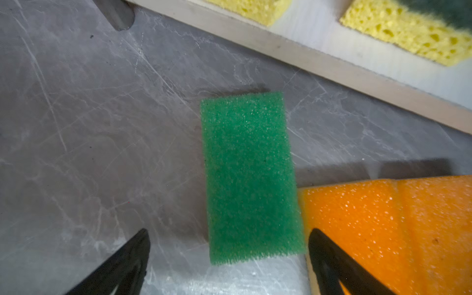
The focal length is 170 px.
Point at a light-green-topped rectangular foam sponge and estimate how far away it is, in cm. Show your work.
Pixel: (254, 219)
Endpoints: (206, 182), (294, 171)
Size in pixels = sqrt((294 - 206)^2 + (182 - 171)^2) = 89 px
True size ≈ 6.6 cm
Distance = focal length * true size / size in pixels = 170 * 6.6 / 89 = 12.6 cm
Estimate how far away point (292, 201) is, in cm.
12.1
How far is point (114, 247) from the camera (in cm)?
13.2
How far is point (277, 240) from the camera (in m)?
0.116
